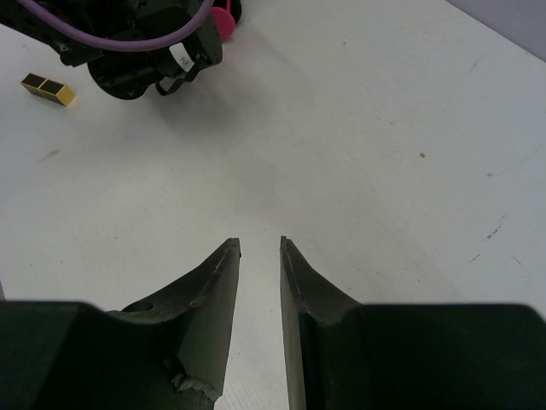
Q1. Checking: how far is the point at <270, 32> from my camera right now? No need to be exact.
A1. Roughly 50 centimetres.

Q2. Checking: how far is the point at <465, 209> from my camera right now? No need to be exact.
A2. Roughly 35 centimetres.

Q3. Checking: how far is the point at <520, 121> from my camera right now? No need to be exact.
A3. Roughly 39 centimetres.

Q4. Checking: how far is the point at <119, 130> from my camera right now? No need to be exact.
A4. Roughly 45 centimetres.

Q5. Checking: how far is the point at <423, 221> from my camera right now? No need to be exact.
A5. Roughly 35 centimetres.

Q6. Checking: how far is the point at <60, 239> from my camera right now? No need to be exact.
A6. Roughly 39 centimetres.

